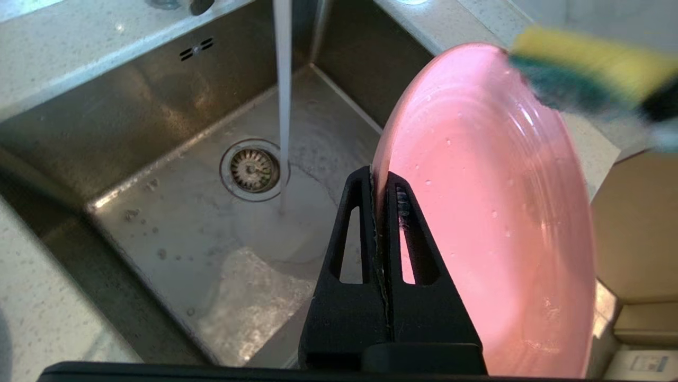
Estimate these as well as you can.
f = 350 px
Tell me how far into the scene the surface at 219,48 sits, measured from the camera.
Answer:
I'd estimate 46.3 centimeters.
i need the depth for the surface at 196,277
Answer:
I'd say 49.5 centimeters.
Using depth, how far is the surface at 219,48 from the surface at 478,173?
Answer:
Close to 39.3 centimeters.
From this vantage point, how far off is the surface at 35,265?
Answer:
It's 27.8 centimeters away.
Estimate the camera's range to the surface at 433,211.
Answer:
I'd estimate 19.8 centimeters.
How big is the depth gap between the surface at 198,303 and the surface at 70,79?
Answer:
Roughly 13.9 centimeters farther from the camera.
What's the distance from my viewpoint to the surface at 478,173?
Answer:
Approximately 22.0 centimeters.
